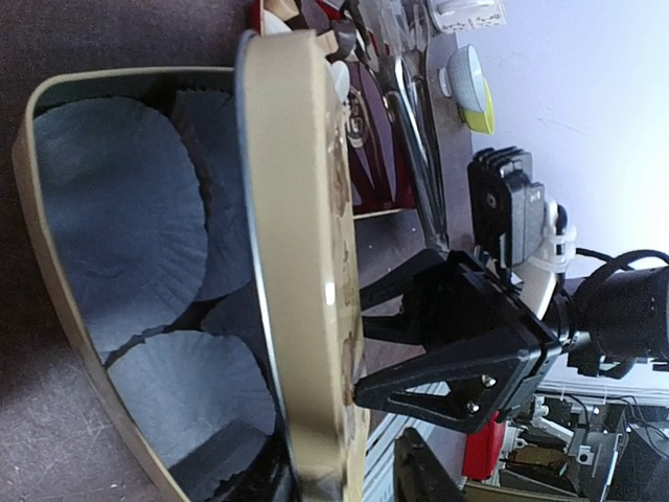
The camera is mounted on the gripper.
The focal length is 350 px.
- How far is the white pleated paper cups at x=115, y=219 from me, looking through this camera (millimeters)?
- I'd estimate 123 mm.
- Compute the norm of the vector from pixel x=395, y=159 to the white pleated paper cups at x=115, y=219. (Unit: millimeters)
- 270 mm
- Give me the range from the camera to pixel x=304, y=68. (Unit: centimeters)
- Maybe 5.7 cm.
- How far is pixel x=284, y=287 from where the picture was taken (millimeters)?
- Maybe 66 mm.
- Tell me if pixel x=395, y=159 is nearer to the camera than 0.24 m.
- no
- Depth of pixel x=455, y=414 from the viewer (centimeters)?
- Around 16.9 cm.
